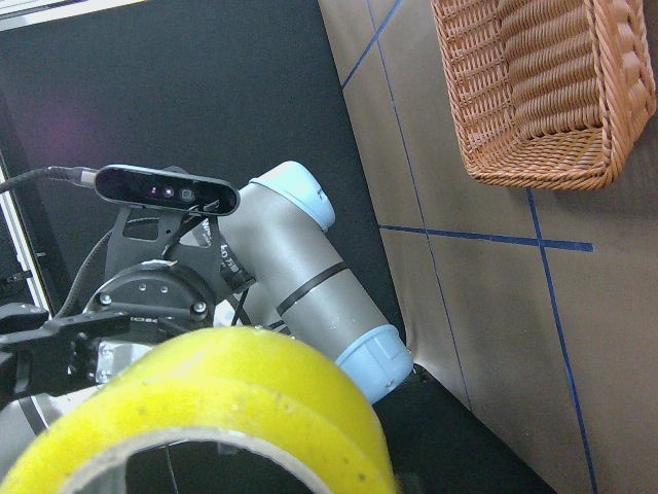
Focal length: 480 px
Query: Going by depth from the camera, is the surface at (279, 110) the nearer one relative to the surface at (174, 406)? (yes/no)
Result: no
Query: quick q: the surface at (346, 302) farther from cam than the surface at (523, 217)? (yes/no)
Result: no
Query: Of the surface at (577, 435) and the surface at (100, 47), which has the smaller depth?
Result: surface at (577, 435)
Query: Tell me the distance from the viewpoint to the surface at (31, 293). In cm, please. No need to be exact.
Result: 121
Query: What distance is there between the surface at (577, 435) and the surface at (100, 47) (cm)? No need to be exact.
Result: 134
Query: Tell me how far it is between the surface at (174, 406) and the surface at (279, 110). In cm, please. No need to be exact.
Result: 128
